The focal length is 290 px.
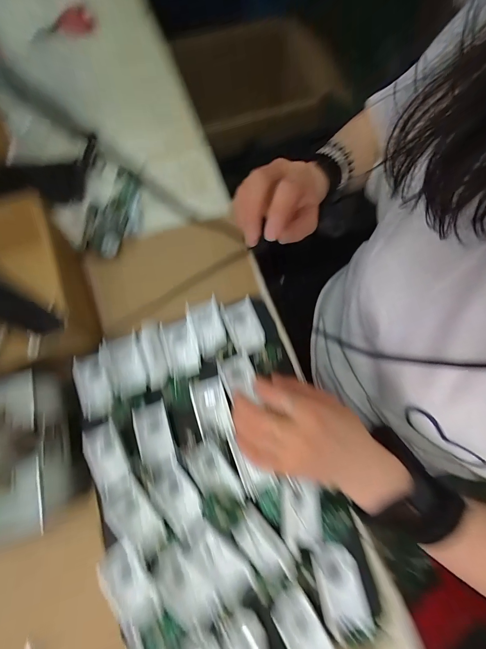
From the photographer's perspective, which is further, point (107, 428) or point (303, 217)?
point (107, 428)

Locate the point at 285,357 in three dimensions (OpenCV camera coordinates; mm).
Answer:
(49, 38, 332)

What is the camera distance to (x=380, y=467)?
23.7 centimetres

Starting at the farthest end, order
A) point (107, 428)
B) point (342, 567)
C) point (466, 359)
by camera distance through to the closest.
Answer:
point (107, 428), point (342, 567), point (466, 359)

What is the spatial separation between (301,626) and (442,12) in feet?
5.492

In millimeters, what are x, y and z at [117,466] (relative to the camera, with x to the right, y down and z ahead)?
(-131, 148, 299)

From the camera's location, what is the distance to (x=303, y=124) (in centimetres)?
88.5

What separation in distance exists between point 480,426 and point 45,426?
1.181 feet

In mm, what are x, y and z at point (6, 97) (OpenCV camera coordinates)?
(-319, -306, 385)

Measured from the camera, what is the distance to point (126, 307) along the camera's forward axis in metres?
0.365

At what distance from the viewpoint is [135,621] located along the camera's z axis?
0.253m

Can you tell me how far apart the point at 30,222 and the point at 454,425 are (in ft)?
1.553

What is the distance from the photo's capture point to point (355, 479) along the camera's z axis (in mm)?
241

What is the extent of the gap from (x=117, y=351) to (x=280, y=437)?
0.675 ft

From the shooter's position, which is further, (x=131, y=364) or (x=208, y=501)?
(x=131, y=364)

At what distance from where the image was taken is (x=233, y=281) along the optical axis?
14.85 inches

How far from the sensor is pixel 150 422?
31.0cm

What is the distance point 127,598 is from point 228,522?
11.2 cm

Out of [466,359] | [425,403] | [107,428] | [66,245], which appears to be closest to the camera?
[466,359]

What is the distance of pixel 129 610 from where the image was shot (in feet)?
0.844

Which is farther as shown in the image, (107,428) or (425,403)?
(107,428)

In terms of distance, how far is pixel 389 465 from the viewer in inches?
9.33

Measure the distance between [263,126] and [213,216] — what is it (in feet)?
1.923
